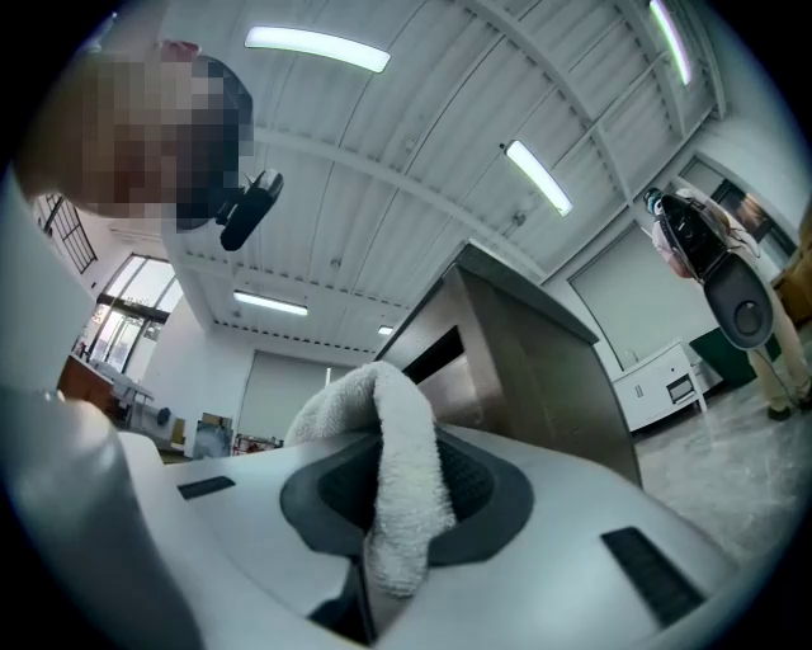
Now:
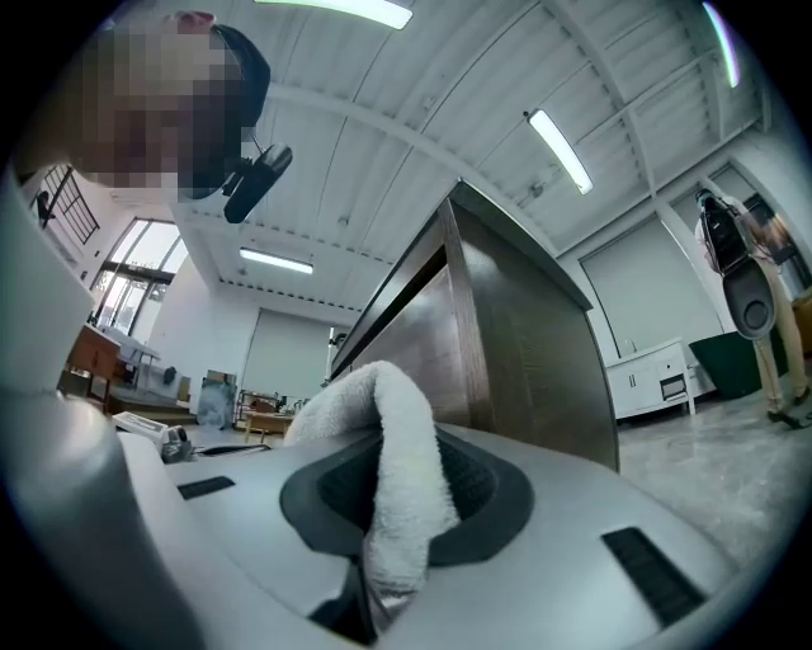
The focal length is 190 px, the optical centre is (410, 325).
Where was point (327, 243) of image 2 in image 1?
[321, 285]
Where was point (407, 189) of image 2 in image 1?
[396, 230]
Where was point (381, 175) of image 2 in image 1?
[370, 218]
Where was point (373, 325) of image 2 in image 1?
hidden
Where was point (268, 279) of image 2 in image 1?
[263, 321]
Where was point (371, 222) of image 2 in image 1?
[362, 263]
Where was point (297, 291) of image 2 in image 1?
[292, 332]
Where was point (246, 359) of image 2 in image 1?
[242, 402]
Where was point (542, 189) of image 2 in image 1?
[524, 217]
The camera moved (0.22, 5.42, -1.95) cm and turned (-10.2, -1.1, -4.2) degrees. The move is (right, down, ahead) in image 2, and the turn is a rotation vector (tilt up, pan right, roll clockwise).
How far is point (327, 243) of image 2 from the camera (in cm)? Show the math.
In image 1: (321, 285)
Lens distortion: too large to triangulate
Depth by eye ≈ 290.3 cm
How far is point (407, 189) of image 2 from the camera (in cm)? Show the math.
In image 1: (396, 230)
Lens distortion: too large to triangulate
Depth by eye ≈ 217.0 cm
